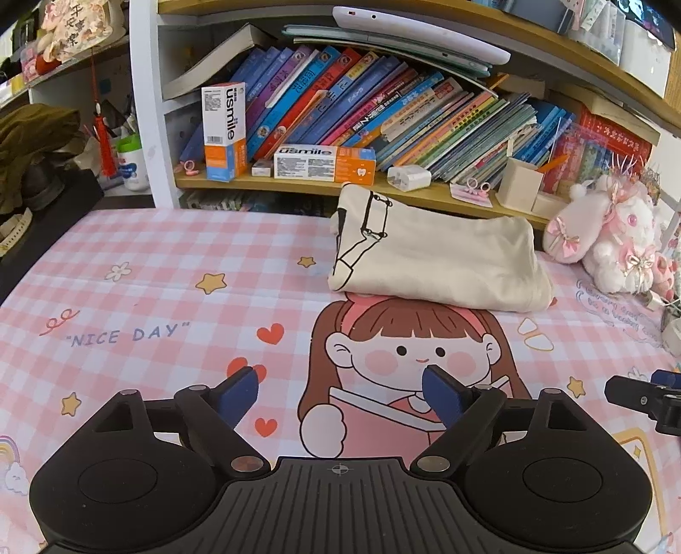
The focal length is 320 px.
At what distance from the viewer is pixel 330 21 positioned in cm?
31.4

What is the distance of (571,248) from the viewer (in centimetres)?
37.8

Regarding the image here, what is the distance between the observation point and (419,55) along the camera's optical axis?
0.318 metres

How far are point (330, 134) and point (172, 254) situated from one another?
0.286 m

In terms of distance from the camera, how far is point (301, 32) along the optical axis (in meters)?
0.318

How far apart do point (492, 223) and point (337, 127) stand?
0.264 meters

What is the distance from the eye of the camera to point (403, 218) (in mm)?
369

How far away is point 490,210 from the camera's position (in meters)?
0.426

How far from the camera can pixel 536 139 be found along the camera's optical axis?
0.400m

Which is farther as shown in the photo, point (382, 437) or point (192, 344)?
point (192, 344)

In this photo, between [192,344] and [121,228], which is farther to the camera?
[121,228]

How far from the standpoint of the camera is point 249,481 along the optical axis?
0.175 ft

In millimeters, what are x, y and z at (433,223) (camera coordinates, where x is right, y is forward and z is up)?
(112, 374, 87)

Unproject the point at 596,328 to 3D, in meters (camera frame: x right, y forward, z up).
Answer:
(0.329, 0.313, -0.045)

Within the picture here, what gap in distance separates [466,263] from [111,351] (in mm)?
369

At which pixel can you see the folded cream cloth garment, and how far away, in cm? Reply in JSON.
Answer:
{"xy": [439, 264], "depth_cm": 30.3}

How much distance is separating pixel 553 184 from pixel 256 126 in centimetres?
49.4

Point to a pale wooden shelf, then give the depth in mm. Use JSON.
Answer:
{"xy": [298, 184], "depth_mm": 433}
